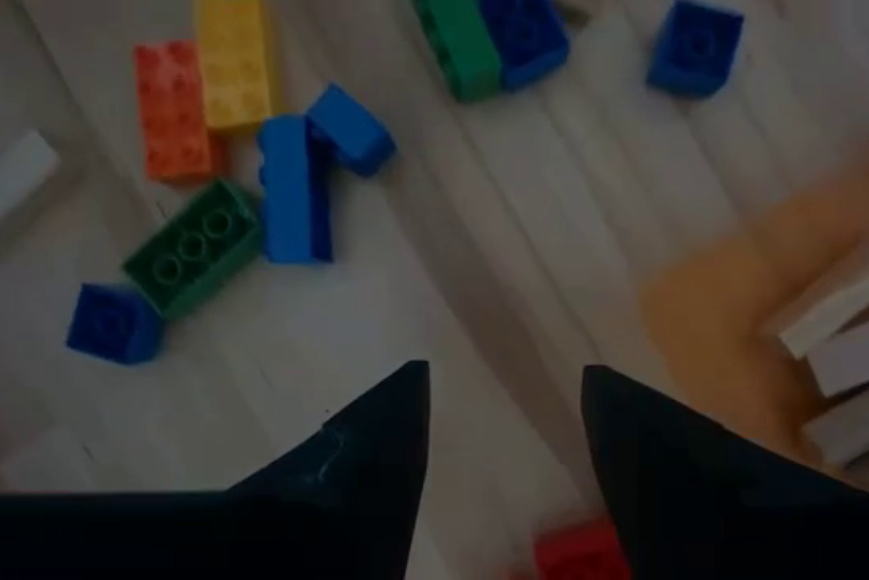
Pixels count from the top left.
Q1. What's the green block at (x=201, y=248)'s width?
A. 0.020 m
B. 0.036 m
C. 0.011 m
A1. B. 0.036 m

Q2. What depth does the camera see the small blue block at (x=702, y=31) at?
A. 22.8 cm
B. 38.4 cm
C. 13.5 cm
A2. A. 22.8 cm

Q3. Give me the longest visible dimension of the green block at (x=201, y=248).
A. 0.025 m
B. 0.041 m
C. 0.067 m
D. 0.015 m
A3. C. 0.067 m

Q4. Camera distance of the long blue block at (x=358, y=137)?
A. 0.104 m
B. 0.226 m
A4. B. 0.226 m

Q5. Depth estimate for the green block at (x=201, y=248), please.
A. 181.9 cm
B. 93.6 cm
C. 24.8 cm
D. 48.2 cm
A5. C. 24.8 cm

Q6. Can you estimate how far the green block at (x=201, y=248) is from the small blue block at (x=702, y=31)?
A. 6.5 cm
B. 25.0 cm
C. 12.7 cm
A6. B. 25.0 cm

